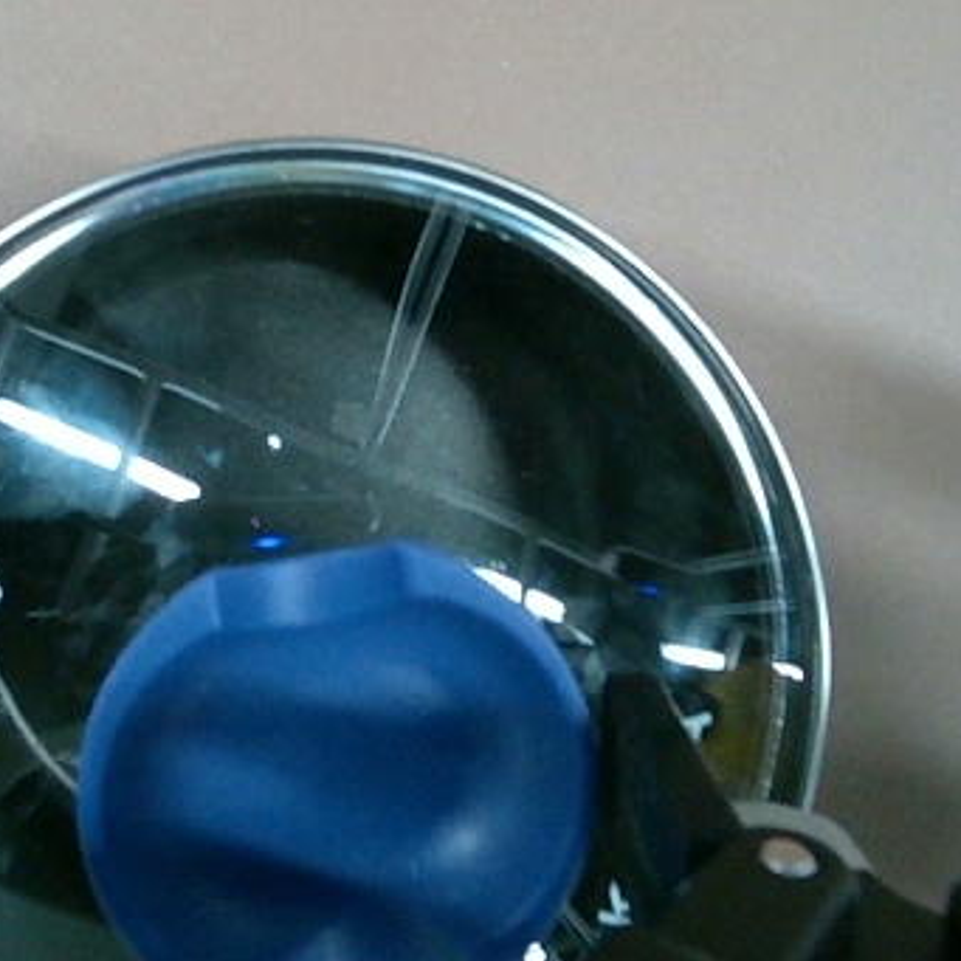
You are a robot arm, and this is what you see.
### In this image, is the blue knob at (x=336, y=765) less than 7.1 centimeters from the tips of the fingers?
Yes

